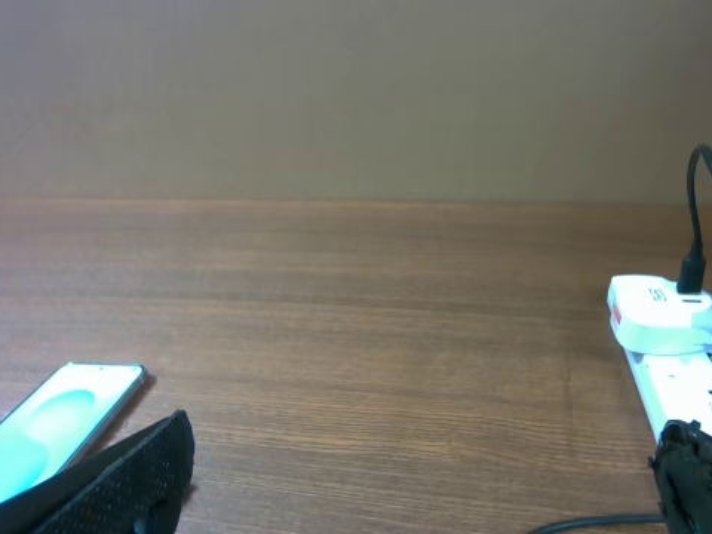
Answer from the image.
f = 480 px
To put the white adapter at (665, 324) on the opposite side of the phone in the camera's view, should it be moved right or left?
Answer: Left
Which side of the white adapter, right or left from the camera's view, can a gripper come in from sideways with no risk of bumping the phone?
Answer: Right
